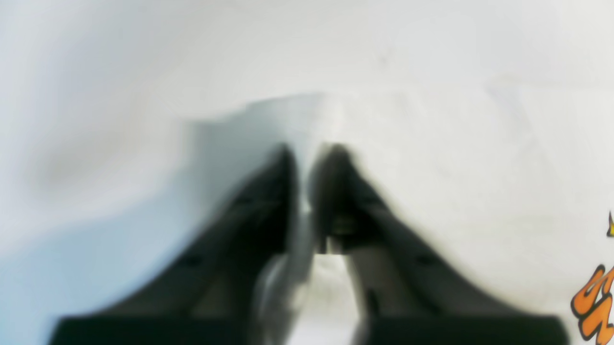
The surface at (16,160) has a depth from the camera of 0.10 metres.
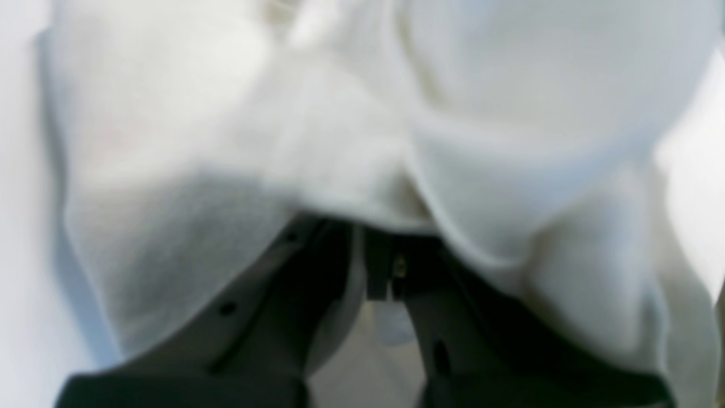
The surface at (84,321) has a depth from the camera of 0.10 metres.
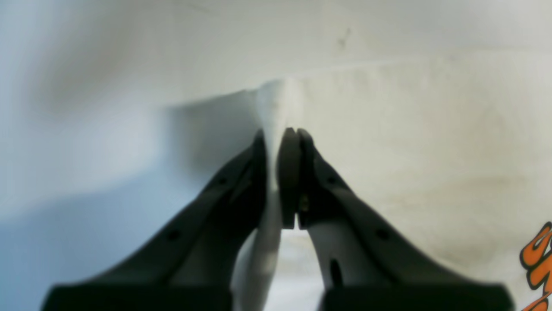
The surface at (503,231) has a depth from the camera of 0.17 metres.
